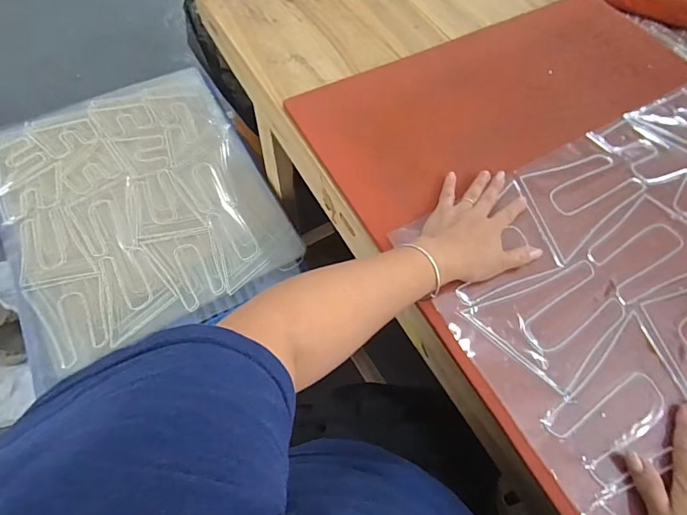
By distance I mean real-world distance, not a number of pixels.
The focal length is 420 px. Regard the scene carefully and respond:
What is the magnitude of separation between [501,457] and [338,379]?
2.217 ft

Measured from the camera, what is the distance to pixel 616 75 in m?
0.589

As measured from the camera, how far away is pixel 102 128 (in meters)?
0.888

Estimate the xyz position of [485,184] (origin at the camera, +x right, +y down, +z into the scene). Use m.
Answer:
(0.174, -0.089, 0.500)

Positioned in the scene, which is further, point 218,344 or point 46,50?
point 46,50

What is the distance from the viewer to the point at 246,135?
0.887 meters

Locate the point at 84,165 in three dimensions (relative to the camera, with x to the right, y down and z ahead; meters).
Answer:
(-0.514, -0.186, 0.850)

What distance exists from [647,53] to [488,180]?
0.386m

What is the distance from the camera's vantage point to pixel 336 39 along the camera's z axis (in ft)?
2.100

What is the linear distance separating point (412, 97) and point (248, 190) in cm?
40.3

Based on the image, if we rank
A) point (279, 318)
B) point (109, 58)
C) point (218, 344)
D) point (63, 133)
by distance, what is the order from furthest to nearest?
1. point (109, 58)
2. point (63, 133)
3. point (279, 318)
4. point (218, 344)

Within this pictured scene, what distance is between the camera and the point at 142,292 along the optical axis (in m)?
0.744

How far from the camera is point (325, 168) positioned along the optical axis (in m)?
0.526

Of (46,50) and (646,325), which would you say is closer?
(646,325)

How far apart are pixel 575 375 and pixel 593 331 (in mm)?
51

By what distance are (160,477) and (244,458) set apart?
0.133 feet

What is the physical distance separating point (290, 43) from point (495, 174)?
37.4 centimetres

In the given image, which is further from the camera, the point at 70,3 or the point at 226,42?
the point at 70,3

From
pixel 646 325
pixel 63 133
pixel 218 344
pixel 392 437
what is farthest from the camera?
pixel 63 133

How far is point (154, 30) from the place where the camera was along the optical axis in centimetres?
170.9

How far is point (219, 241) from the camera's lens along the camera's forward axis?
79.0 cm

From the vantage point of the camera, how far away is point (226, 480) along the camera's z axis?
0.498 ft

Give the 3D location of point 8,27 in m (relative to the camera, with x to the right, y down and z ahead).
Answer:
(-1.408, -0.972, 1.781)
